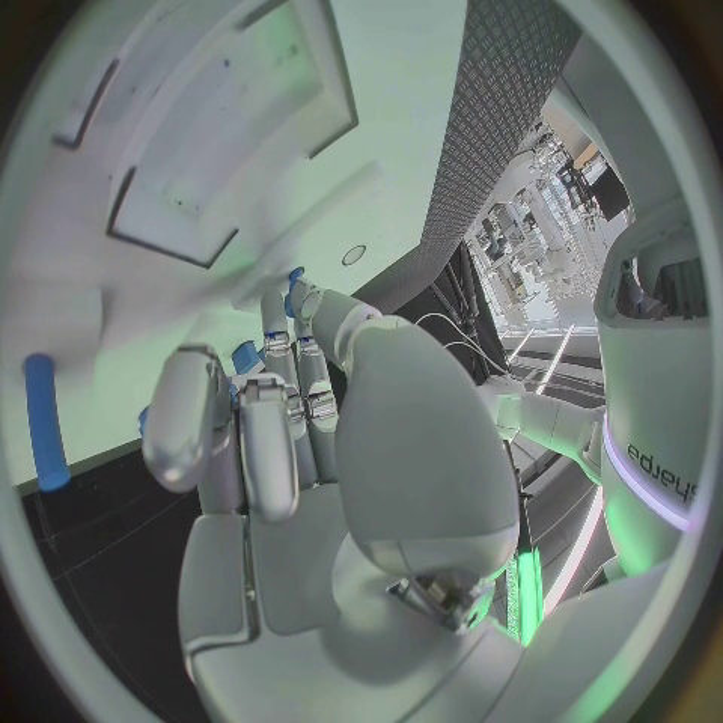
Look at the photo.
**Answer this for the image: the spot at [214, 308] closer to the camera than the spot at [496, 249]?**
Yes

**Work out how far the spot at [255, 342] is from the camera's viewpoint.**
7.1 inches, roughly.

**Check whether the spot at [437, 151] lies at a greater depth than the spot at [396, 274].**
No

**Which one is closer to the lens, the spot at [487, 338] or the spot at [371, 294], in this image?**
The closer one is the spot at [371, 294].

